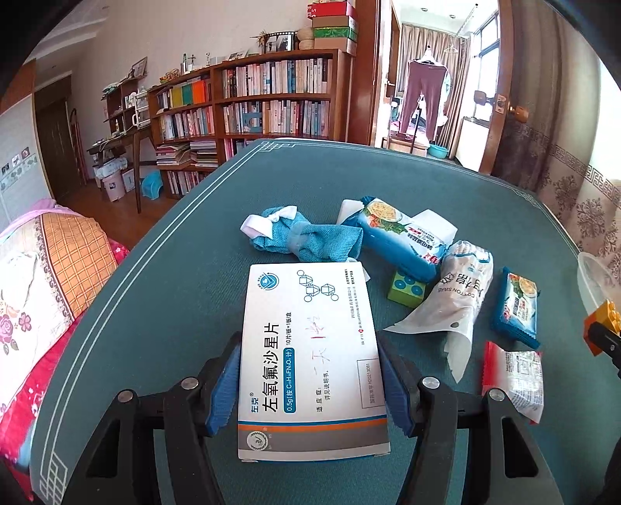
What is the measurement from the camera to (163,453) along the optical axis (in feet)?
0.335

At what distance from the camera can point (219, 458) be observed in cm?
10.6

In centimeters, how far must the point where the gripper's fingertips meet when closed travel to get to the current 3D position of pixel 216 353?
7.9

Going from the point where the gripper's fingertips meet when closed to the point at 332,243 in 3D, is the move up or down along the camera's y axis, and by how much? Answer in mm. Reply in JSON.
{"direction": "up", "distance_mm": 57}

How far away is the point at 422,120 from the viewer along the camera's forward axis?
2.106 metres

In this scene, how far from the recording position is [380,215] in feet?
0.662

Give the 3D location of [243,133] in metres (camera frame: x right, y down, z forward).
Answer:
(-0.444, -0.891, 1.298)

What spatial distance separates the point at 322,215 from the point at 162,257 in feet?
0.639

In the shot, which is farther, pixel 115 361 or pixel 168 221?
pixel 168 221

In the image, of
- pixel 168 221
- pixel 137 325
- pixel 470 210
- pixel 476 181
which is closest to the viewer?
pixel 137 325

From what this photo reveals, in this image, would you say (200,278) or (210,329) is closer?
(210,329)

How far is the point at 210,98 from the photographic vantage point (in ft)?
3.882

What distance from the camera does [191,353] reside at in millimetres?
156

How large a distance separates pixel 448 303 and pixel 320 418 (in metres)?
0.118

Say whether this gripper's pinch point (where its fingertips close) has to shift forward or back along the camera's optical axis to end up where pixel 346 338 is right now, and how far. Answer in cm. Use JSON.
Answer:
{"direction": "back", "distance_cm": 2.5}

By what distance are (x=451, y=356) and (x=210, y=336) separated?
0.183 meters

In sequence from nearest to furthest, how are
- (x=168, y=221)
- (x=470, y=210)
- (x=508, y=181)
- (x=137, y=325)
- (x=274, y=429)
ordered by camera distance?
(x=274, y=429) < (x=137, y=325) < (x=168, y=221) < (x=470, y=210) < (x=508, y=181)

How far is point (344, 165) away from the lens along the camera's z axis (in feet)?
1.312

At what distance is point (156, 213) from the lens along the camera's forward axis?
170.4 centimetres

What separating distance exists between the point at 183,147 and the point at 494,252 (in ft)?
6.621

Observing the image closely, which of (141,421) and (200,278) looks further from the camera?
(200,278)

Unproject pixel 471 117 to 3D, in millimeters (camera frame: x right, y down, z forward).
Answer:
(2604, -2547, 2638)

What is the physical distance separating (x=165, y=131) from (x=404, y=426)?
2.268 meters

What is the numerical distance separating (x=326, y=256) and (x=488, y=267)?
0.465 feet

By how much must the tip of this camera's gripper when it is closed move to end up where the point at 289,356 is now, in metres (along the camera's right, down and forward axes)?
(-0.010, 0.002, -0.031)

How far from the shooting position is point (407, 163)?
0.429m

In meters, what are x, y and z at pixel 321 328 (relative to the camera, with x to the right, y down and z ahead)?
(0.004, 0.025, 0.109)
